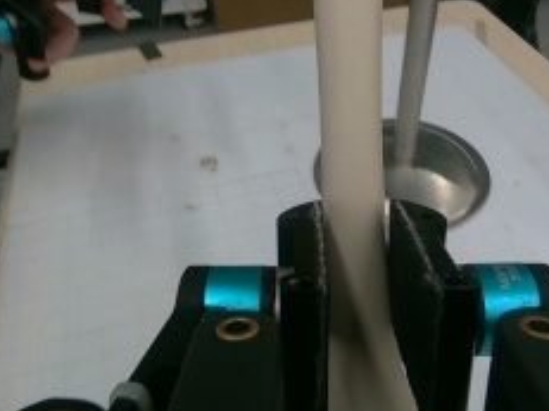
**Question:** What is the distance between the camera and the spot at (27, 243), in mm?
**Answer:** About 405 mm.

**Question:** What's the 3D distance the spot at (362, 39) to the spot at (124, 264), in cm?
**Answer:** About 32.0 cm.

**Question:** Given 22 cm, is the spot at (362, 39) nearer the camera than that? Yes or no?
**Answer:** Yes.

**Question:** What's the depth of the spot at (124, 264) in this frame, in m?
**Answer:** About 0.382 m.

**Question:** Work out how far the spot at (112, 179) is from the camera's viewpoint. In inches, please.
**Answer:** About 17.9 in.

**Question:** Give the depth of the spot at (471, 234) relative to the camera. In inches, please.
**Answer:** About 15.0 in.

